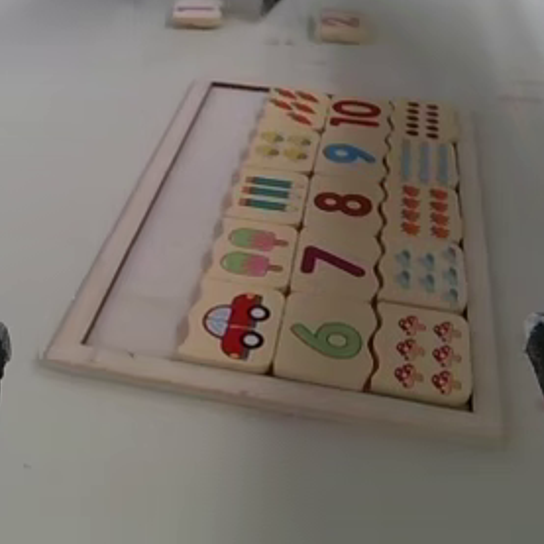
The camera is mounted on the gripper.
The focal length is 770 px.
Tell me if the number tile @ [421, 344] would slide into a 1.2 cm opening without touching the sides.
Answer: No.
If you measured straight from the number tile @ [421, 344] to the puzzle board @ [295, 256] with a ruler, what would you get?
Answer: 5.3 cm.
What is the distance between the camera and the puzzle board?
Answer: 26.1 cm.
